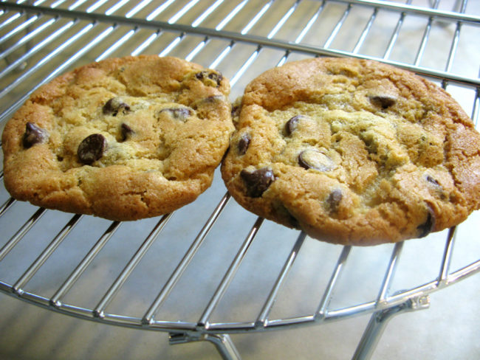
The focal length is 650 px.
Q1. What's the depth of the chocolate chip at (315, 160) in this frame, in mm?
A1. 181 millimeters.

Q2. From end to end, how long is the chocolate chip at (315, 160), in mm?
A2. 11 millimeters.

